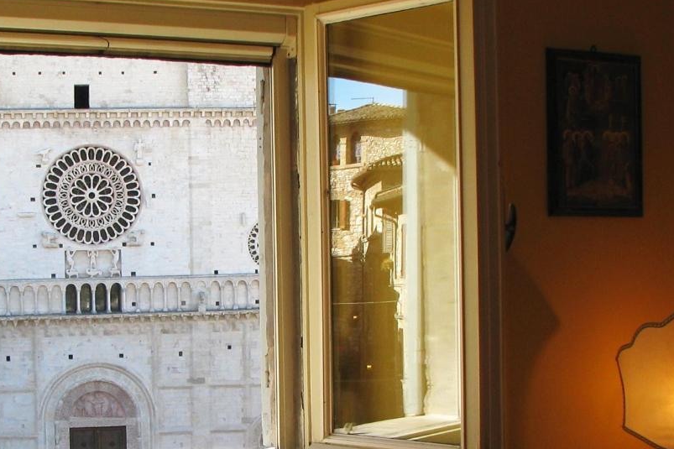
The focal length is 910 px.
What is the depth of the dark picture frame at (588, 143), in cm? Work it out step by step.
Edges: (593, 49), (593, 217)
Real span ≈ 33.7 cm
Span in pixels = 217 - 49 = 168 px
Depth = focal length × real span / span in pixels = 910 × 33.7 / 168 = 182.5 cm
